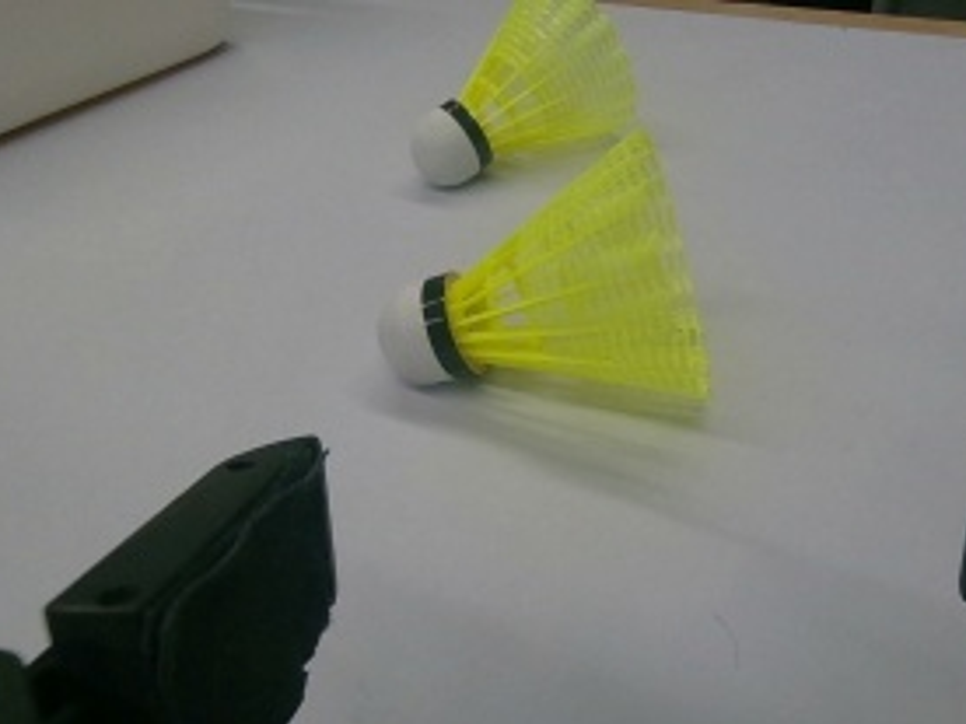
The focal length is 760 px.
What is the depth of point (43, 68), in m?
0.34
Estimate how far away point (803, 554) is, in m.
0.16
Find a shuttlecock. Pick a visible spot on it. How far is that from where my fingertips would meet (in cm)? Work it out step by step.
Where the fingertips would meet: pixel (643, 463), depth ≈ 11.2 cm
Shuttlecock: pixel (544, 96), depth ≈ 27.7 cm
Forward = object depth - fingertip depth = 27.7 - 11.2 = 16.5 cm
Right of the fingertips ≈ -2.3 cm
Down from the fingertips ≈ -12.5 cm
Total distance = √(forward² + right² + down²) = √(16.5² + (-2.3)² + (-12.5)²) = 20.8 cm
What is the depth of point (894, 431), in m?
0.18
